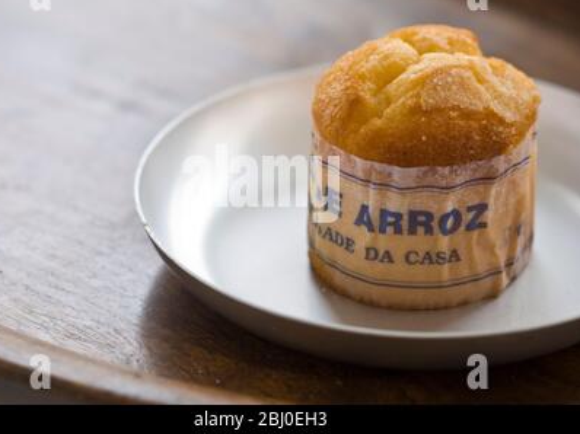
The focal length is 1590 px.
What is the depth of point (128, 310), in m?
0.454
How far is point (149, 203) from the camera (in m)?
0.482
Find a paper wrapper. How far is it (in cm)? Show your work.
Location: (420, 227)
Opposite edges: (309, 230), (531, 222)
Size in pixels = sqrt((531 - 309)^2 + (230 - 222)^2) = 222 px
True size: about 6.2 cm
Distance from the camera = focal length * true size / size in pixels = 1590 * 6.2 / 222 = 44.4 cm
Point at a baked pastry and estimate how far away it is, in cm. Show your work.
Location: (423, 171)
Opposite edges: (411, 308), (435, 25)
Size in pixels = sqrt((435 - 411)^2 + (308 - 25)^2) = 284 px
True size: about 7.8 cm
Distance from the camera = focal length * true size / size in pixels = 1590 * 7.8 / 284 = 43.7 cm
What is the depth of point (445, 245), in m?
0.440
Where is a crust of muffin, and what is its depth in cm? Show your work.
Location: (423, 101)
Opposite edges: (315, 98), (537, 101)
Size in pixels = sqrt((537 - 315)^2 + (101 - 98)^2) = 222 px
True size: about 6.1 cm
Distance from the camera = focal length * true size / size in pixels = 1590 * 6.1 / 222 = 43.7 cm
